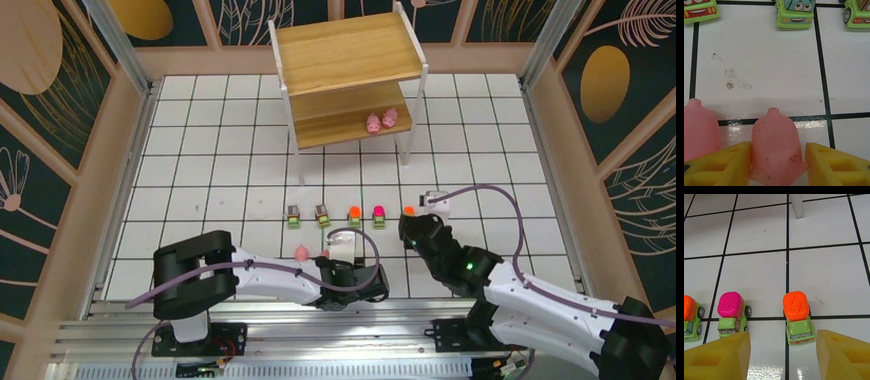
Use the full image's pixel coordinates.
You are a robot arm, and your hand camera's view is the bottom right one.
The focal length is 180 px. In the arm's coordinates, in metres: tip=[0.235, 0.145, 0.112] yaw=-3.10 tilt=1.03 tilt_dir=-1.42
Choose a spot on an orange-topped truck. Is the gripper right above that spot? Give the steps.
Orange-topped truck: pixel (797, 316)
Going straight down, the gripper lands at: (801, 361)
Gap right in the image: about 0.003 m
Gap up in the image: about 0.037 m
Image right, in the arm's axes = (cos(yaw), sin(yaw)) = (cos(-3.10), sin(-3.10)) = (-0.999, -0.042)
Image up, in the arm's axes = (-sin(yaw), cos(yaw)) = (0.042, -0.999)
Move = gap right * image right + gap up * image up = 0.003 * (-0.999, -0.042) + 0.037 * (0.042, -0.999) = (-0.001, -0.037) m
New position = tip + move = (0.235, 0.145) + (-0.001, -0.037) = (0.234, 0.108) m
Distance to move = sqrt((-0.001)^2 + (-0.037)^2) = 0.037 m
Lined up (within 0.02 m)? 0.037 >= 0.02, so no
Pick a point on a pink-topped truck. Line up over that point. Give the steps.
Pink-topped truck: pixel (731, 311)
Going straight down, the gripper lands at: (801, 361)
Gap right in the image: about -0.067 m
Gap up in the image: about 0.046 m
Image right, in the arm's axes = (cos(yaw), sin(yaw)) = (cos(-3.10), sin(-3.10)) = (-0.999, -0.042)
Image up, in the arm's axes = (-sin(yaw), cos(yaw)) = (0.042, -0.999)
Move = gap right * image right + gap up * image up = -0.067 * (-0.999, -0.042) + 0.046 * (0.042, -0.999) = (0.069, -0.043) m
New position = tip + move = (0.235, 0.145) + (0.069, -0.043) = (0.304, 0.102) m
Distance to move = sqrt(0.069^2 + (-0.043)^2) = 0.081 m
Lined up to begin with (within 0.02 m)? 0.081 >= 0.02, so no
